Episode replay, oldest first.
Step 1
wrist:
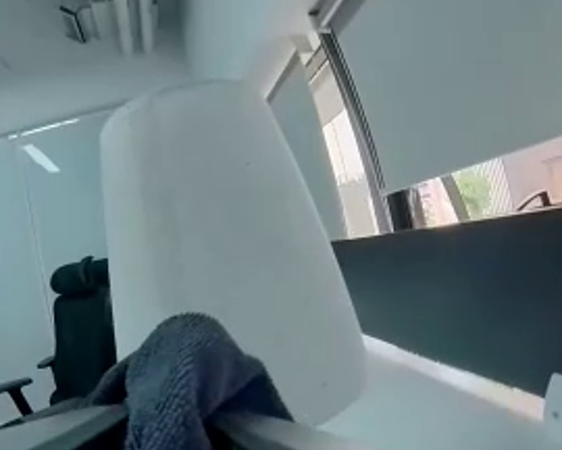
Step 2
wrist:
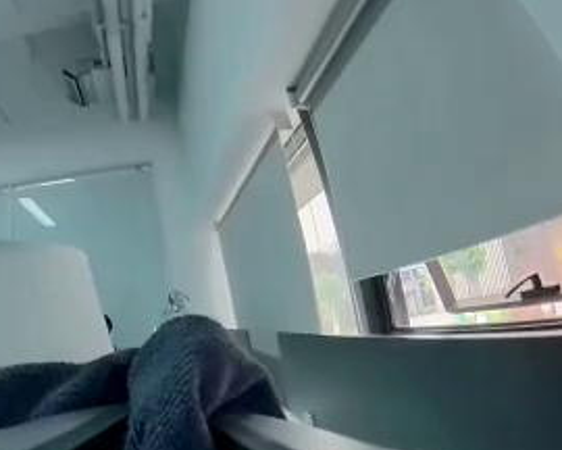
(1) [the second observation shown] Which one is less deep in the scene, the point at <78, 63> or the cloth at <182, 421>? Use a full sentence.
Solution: Depth-wise, of the point at <78, 63> and the cloth at <182, 421>, the nearer is the cloth at <182, 421>.
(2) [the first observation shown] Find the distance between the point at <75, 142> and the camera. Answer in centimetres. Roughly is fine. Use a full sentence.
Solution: The range from the camera to the point at <75, 142> is 223 centimetres.
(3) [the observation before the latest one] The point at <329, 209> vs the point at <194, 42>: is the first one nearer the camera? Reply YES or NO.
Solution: YES
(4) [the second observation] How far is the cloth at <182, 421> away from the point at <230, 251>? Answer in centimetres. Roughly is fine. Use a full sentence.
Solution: As the crow flies, the cloth at <182, 421> to the point at <230, 251> is 217 centimetres.
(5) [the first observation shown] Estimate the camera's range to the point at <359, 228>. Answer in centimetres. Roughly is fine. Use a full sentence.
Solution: The image puts the point at <359, 228> at a depth of 121 centimetres.
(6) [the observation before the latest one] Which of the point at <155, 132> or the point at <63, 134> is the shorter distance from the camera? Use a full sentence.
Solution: Of the point at <63, 134> and the point at <155, 132>, the one nearer the lens is the point at <155, 132>.
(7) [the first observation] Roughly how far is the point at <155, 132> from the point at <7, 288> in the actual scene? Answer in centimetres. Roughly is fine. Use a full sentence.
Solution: distance from the point at <155, 132> to the point at <7, 288> is roughly 282 centimetres
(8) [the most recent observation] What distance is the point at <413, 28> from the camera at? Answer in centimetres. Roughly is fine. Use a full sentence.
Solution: The distance from the camera to the point at <413, 28> comes out to 64 centimetres.
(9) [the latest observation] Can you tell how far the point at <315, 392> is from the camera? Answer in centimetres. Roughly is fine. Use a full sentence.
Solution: The point at <315, 392> appears at a camera distance of 71 centimetres.
